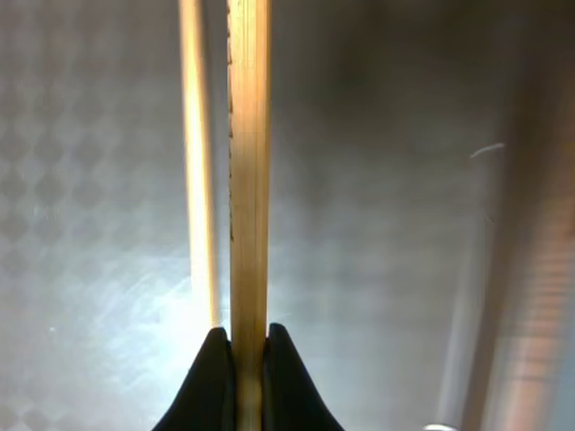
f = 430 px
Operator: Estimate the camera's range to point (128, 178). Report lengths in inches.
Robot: That's 6.8 in.
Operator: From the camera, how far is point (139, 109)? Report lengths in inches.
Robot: About 6.6 in from the camera.
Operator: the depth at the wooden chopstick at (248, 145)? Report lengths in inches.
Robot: Roughly 3.1 in.
